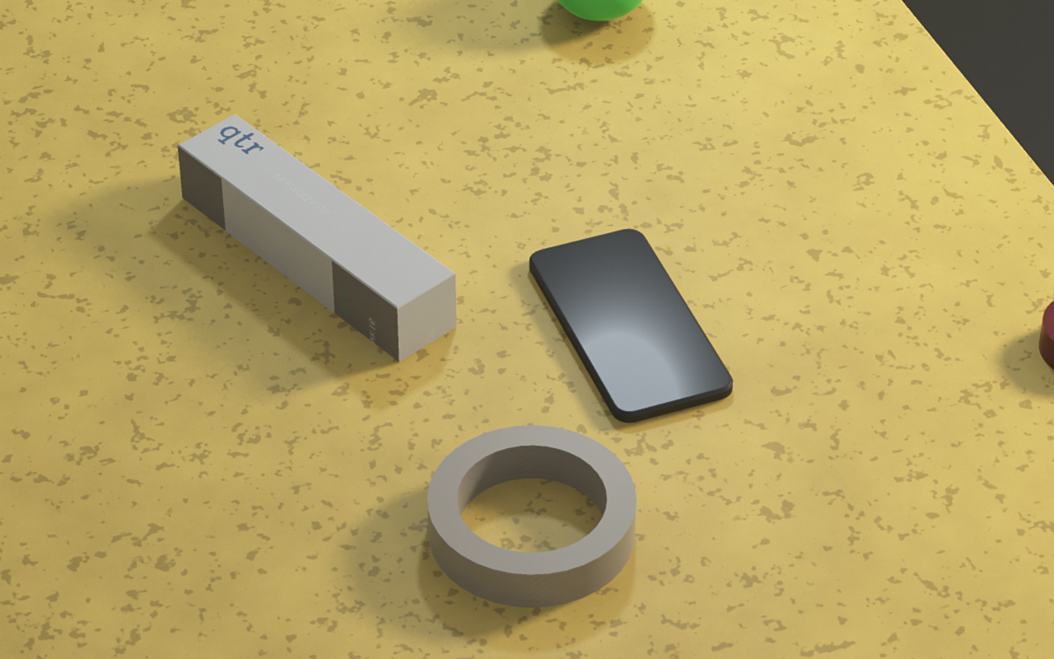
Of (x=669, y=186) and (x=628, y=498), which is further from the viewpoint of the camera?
(x=669, y=186)

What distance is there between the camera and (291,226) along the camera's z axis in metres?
1.736

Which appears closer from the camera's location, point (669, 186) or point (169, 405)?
point (169, 405)

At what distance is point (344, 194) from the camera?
175.6 centimetres

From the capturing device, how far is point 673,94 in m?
1.887

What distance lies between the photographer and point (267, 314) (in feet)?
5.718

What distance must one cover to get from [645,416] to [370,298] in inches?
6.37

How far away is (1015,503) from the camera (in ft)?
5.368

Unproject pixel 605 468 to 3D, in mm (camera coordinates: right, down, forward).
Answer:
(40, 71, 1621)

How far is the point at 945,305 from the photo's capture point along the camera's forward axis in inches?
68.86

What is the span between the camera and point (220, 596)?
5.208 ft

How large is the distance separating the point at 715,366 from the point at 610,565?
0.161m

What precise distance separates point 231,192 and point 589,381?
0.760 ft

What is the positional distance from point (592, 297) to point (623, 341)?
39 millimetres

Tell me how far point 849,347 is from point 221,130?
1.233 feet

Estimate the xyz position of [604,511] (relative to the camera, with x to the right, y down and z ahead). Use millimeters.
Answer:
(39, 92, 1598)

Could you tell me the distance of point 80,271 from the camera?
1.769 meters

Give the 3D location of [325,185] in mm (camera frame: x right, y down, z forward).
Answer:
(-112, -80, 1762)

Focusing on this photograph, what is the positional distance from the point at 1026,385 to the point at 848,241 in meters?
0.146

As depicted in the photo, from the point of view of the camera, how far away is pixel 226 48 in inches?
75.58
